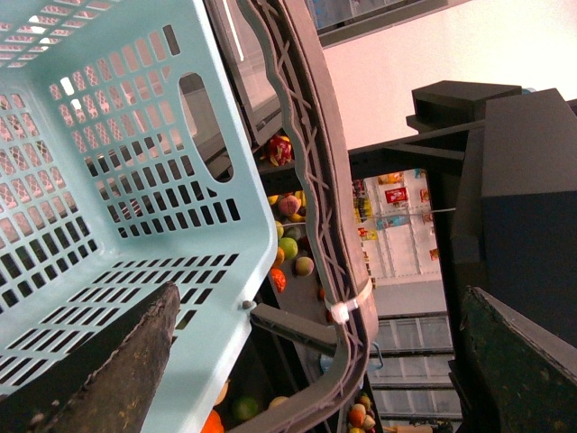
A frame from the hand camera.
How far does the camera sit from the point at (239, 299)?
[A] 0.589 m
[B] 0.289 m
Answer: B
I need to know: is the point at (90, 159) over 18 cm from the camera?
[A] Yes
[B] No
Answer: A
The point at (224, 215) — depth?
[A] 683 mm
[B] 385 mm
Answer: B
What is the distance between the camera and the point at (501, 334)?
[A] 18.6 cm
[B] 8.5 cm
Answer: B
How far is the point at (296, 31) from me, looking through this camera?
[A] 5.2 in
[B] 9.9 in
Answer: A
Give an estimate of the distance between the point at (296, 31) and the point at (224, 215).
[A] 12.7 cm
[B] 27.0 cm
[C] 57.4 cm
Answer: B
